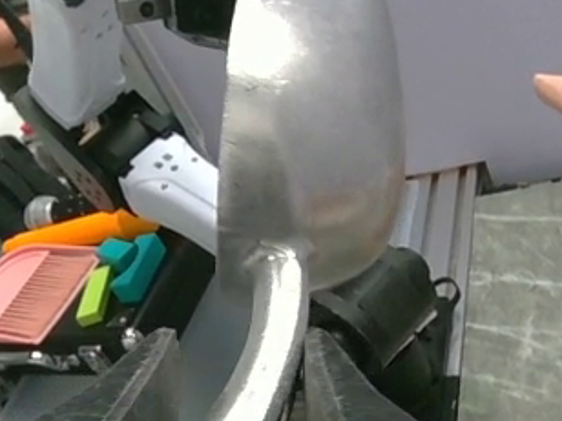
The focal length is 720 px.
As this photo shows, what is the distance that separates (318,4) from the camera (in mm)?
161

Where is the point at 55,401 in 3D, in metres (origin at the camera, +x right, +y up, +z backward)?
(-0.237, -0.202, -0.738)

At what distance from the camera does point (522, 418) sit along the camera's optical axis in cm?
51.2

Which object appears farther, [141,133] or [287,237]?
[141,133]

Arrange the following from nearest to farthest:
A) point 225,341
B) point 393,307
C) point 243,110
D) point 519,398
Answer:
point 243,110 < point 393,307 < point 519,398 < point 225,341

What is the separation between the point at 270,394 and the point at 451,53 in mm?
616

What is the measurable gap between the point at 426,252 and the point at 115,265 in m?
0.317

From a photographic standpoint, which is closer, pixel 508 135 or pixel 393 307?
pixel 393 307

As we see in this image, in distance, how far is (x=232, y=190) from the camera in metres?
0.145

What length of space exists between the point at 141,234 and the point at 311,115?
2.117 feet

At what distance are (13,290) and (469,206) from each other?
500 mm

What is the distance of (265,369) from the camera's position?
4.99 inches

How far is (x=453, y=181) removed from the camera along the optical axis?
76.8cm

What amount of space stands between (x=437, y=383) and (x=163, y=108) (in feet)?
1.359

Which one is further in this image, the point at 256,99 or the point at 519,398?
the point at 519,398

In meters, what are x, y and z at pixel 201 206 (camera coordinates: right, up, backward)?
(-0.061, 0.002, -0.552)

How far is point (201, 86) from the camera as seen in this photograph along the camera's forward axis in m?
0.794

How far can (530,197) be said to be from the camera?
70.1cm

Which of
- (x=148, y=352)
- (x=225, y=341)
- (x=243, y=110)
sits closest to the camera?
(x=148, y=352)

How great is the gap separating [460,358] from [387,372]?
9.8cm

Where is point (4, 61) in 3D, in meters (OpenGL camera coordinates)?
(-0.506, 0.273, -1.318)

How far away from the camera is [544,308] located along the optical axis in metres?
0.584

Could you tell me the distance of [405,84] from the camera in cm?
72.4
